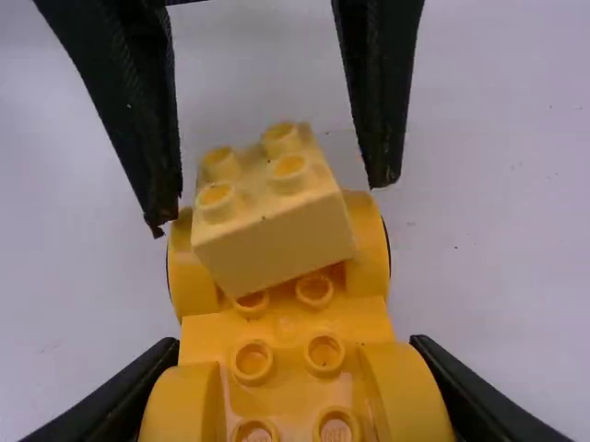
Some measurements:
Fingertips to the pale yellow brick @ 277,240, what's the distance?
1.4 inches
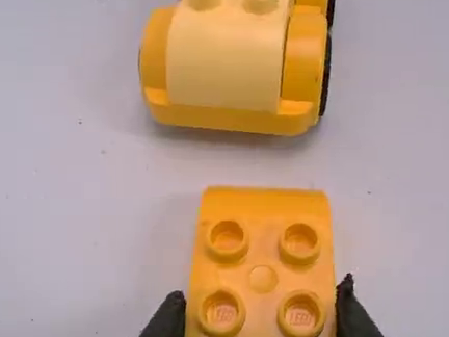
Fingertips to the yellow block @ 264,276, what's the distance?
0.5 inches
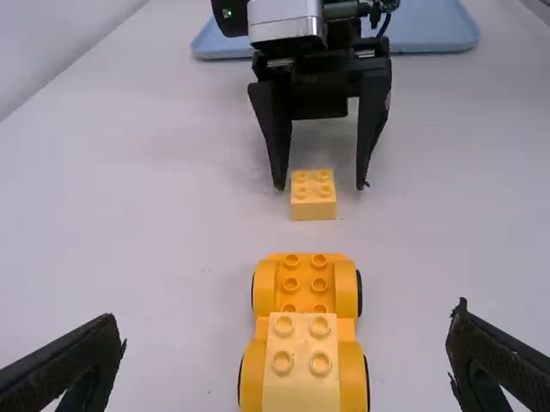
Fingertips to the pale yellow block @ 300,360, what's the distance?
2.4 inches
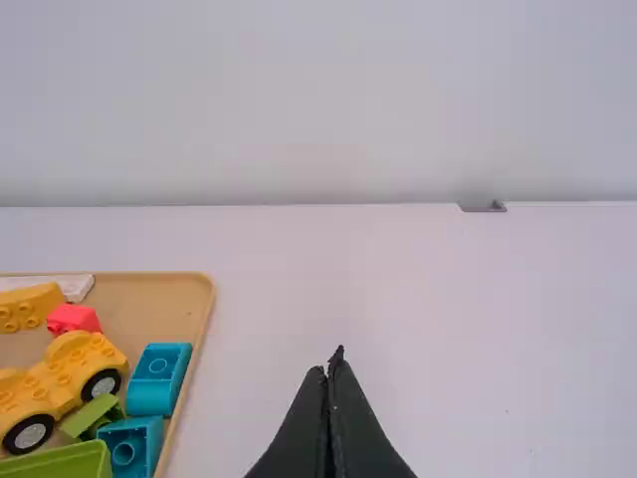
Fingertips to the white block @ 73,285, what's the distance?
15.4 inches
